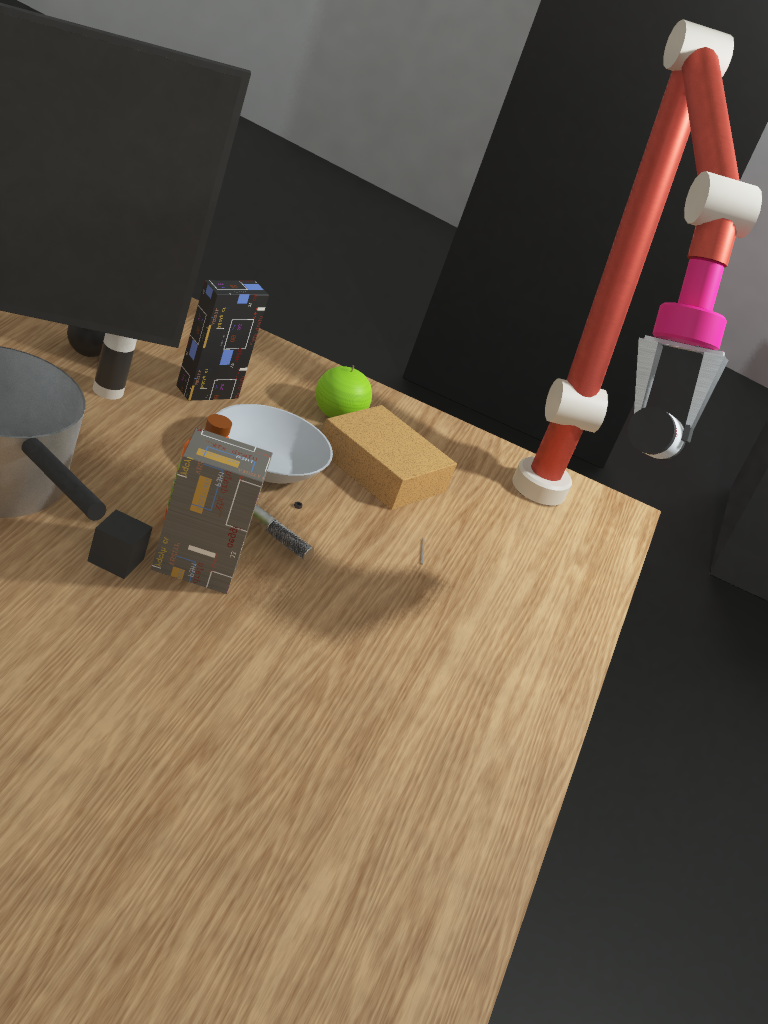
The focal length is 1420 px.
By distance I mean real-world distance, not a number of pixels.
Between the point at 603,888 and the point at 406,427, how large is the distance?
37.47 inches

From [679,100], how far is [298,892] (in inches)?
44.81

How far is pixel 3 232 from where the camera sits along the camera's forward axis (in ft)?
5.680

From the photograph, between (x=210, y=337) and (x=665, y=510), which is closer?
(x=210, y=337)

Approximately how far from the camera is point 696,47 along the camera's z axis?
182.2cm

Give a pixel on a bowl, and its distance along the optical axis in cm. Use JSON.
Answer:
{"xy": [282, 438], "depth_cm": 195.9}

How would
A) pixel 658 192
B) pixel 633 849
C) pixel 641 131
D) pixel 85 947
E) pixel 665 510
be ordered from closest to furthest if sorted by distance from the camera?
pixel 85 947
pixel 658 192
pixel 633 849
pixel 641 131
pixel 665 510

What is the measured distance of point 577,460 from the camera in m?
3.714

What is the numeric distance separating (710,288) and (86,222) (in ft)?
2.495

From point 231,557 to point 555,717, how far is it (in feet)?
1.389

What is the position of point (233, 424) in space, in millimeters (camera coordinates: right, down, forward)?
(-205, -119, 1932)

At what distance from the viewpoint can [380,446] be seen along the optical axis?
1.950m

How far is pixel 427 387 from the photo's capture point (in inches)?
148.43

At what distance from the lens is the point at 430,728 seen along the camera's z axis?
62.13 inches

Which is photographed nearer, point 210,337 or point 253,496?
point 253,496

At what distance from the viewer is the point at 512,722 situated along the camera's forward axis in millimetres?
1632

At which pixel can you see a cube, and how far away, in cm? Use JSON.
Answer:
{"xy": [119, 544], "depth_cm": 160.4}

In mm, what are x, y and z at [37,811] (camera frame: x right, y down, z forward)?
(-320, 277, 1309)

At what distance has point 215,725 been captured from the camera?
1475 millimetres
